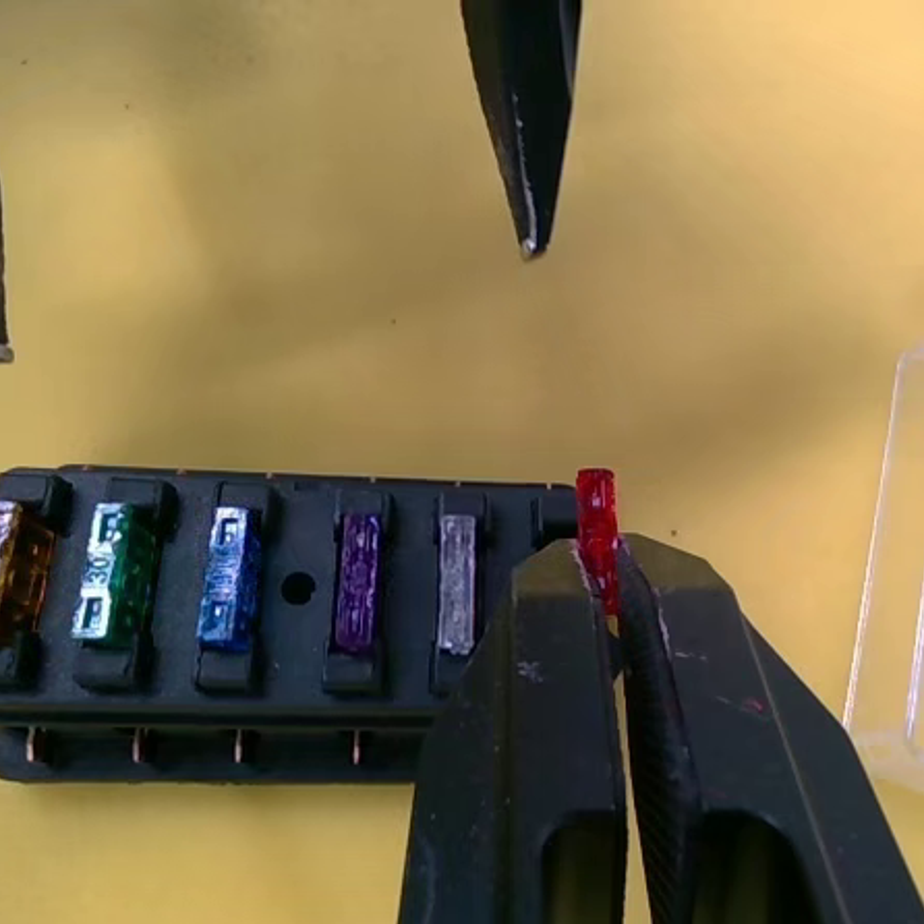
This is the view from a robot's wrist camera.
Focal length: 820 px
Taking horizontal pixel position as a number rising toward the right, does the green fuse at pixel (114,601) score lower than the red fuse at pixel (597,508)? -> Yes.
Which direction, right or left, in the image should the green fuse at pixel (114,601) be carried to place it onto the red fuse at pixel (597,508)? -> Right.
